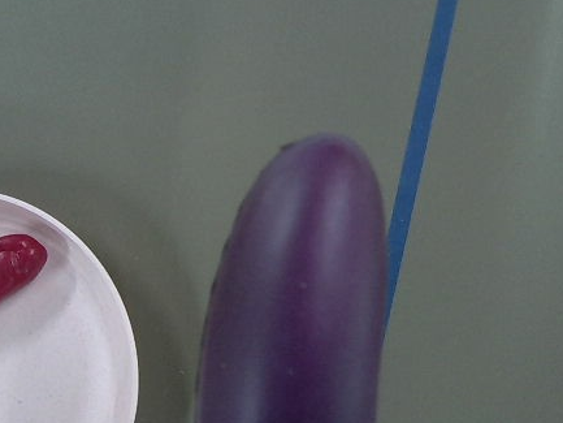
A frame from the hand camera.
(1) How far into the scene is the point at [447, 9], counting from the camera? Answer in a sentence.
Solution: The distance between the lens and the point at [447, 9] is 333 millimeters.
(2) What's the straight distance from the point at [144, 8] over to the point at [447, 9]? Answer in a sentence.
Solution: In the real scene, the point at [144, 8] and the point at [447, 9] are separated by 168 millimeters, point to point.
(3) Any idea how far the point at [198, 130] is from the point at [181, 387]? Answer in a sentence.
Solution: The actual distance between the point at [198, 130] and the point at [181, 387] is close to 144 millimeters.
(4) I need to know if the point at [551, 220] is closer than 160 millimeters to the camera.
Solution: No
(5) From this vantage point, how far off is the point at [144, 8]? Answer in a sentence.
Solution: Seen from the camera, the point at [144, 8] lies at a depth of 344 millimeters.
